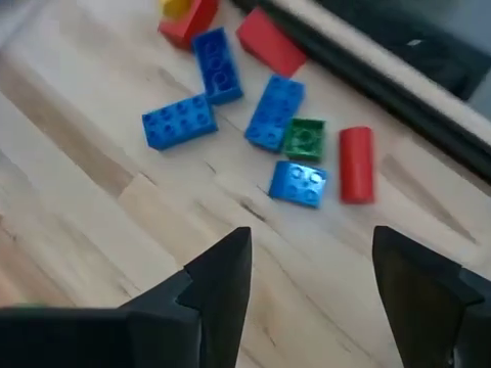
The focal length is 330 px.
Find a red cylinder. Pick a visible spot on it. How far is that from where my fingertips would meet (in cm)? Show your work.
Where the fingertips would meet: at (310, 241), depth: about 10.9 cm
Red cylinder: at (356, 137), depth: about 26.9 cm
Ahead = object depth - fingertip depth = 26.9 - 10.9 = 16.0 cm
Right of the fingertips: about 5.3 cm
Down from the fingertips: about -5.7 cm
Total distance = sqrt(ahead^2 + right^2 + down^2) = sqrt(16.0^2 + 5.3^2 + (-5.7)^2) = 17.8 cm
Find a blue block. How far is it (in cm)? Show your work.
Location: (181, 122)
Opposite edges: (145, 134), (211, 111)
Apparent span = sqrt((211 - 145)^2 + (134 - 111)^2) = 70 px
Actual span: about 6.4 cm
Distance = focal length * actual span / apparent span = 330 * 6.4 / 70 = 30.2 cm
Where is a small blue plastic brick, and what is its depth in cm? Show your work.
Location: (217, 64)
Opposite edges: (208, 32), (226, 102)
Apparent span = sqrt((226 - 208)^2 + (102 - 32)^2) = 72 px
Actual span: about 6.8 cm
Distance = focal length * actual span / apparent span = 330 * 6.8 / 72 = 31.2 cm
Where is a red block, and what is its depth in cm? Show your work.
Location: (267, 44)
Opposite edges: (244, 20), (295, 71)
Apparent span = sqrt((295 - 244)^2 + (71 - 20)^2) = 72 px
Actual span: about 6.4 cm
Distance = focal length * actual span / apparent span = 330 * 6.4 / 72 = 29.3 cm
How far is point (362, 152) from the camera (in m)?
0.267
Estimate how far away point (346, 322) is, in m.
0.277
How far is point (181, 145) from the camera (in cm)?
31.8
